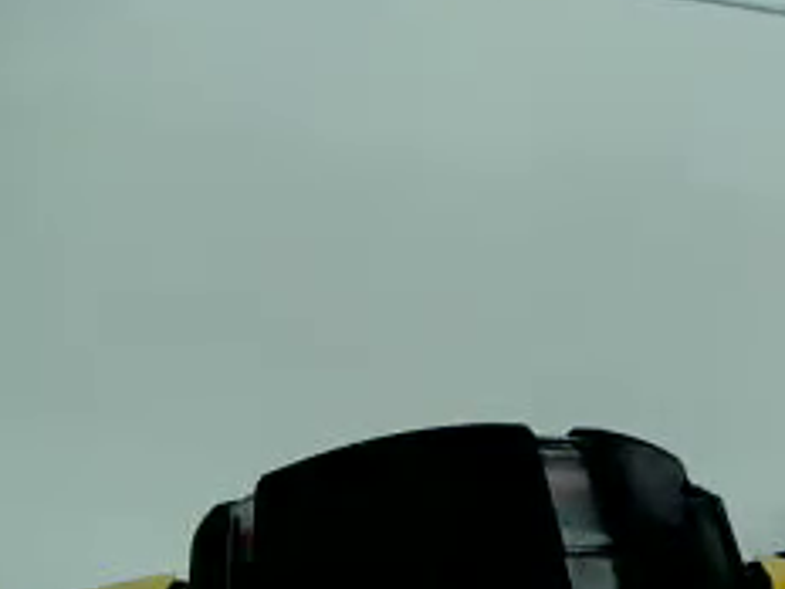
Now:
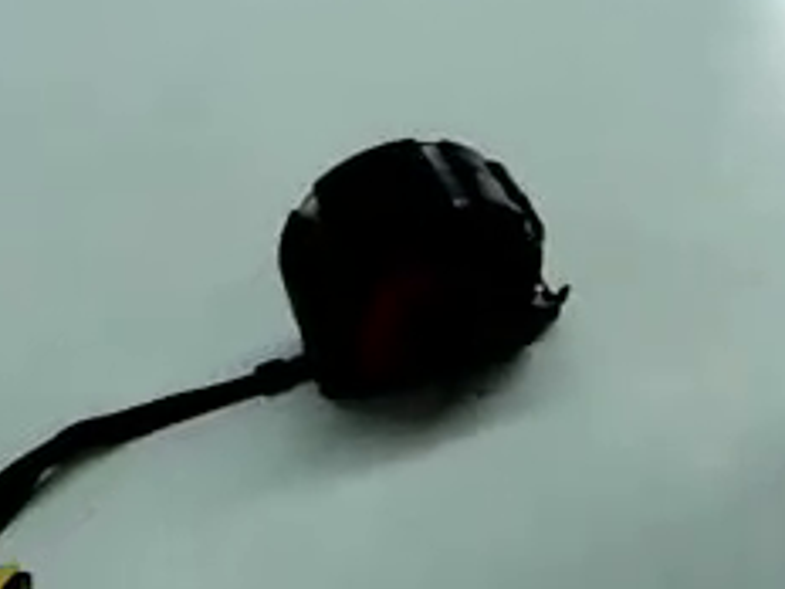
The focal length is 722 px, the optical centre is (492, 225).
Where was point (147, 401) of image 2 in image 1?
out of view
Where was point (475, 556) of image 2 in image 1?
out of view
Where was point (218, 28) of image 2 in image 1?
[296, 32]
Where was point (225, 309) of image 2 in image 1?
[136, 537]
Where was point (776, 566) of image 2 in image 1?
out of view
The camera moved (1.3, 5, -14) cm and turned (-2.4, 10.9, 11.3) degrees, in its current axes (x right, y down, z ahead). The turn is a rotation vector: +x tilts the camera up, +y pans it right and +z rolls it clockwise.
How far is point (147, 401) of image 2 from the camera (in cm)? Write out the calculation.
Same point in image 1: out of view, so can't triangulate
Depth by eye ≈ 22.9 cm
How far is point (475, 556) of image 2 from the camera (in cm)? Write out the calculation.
Same point in image 1: out of view, so can't triangulate
Depth by eye ≈ 21.0 cm
